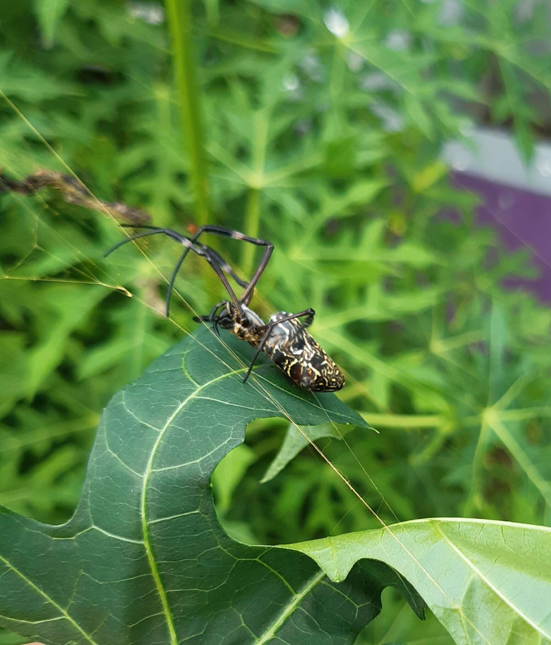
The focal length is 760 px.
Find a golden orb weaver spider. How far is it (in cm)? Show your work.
Location: (248, 323)
Endpoints: (124, 224), (339, 389)
Size in the image = sqrt((339 - 124)^2 + (389 - 224)^2) = 271 px
Actual size ≈ 6.2 cm
Depth = focal length * actual size / size in the image = 760 * 6.2 / 271 = 17.4 cm
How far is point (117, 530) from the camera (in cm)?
13.4
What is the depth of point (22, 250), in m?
0.134
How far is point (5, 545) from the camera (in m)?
0.137
